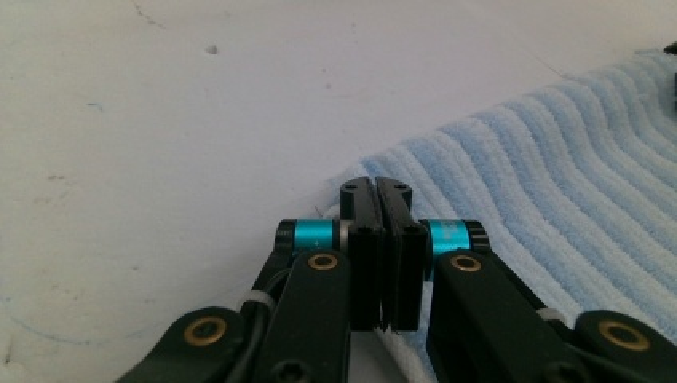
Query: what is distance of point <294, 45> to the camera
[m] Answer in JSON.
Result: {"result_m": 0.183}
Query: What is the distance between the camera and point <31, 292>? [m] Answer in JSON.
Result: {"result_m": 0.093}
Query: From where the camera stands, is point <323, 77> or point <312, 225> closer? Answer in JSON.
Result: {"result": "point <312, 225>"}
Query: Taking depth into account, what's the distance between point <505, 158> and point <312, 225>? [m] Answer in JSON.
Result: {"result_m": 0.088}
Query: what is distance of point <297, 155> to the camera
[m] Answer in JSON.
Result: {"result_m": 0.139}
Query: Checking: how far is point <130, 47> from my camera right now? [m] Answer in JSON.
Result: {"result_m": 0.159}
